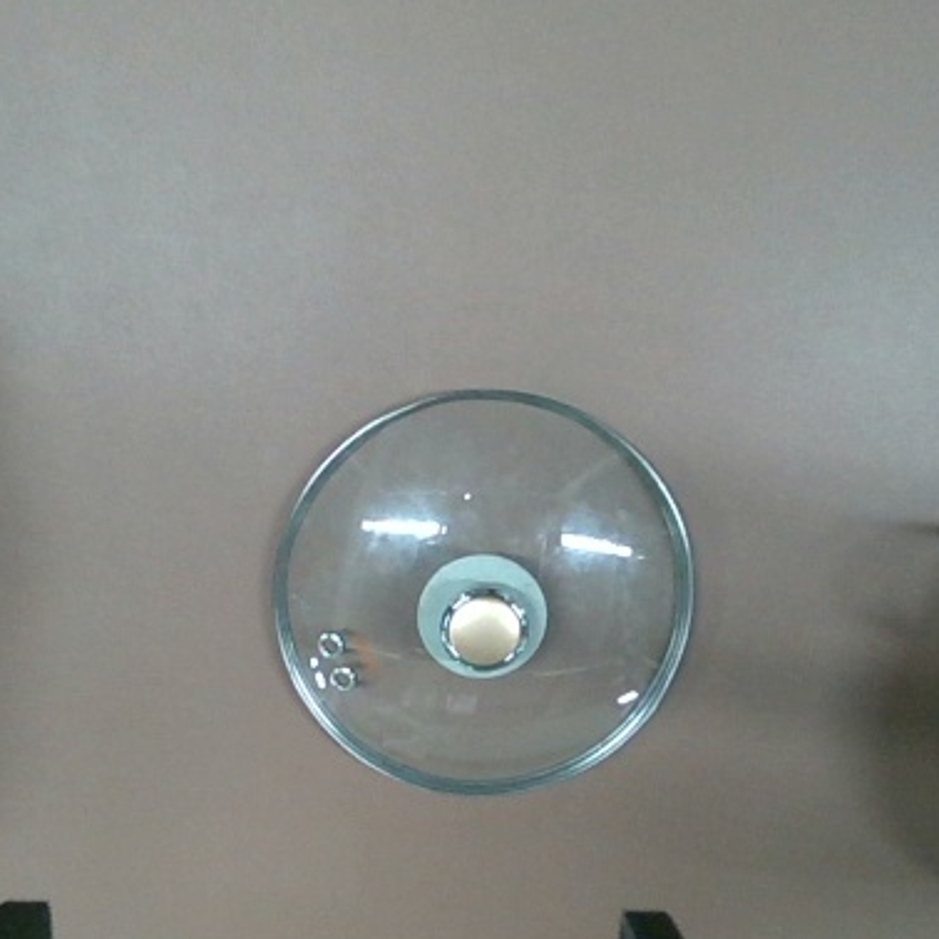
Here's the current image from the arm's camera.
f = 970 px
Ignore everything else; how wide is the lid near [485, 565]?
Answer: About 24.2 centimeters
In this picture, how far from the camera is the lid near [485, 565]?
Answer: About 52.4 centimeters
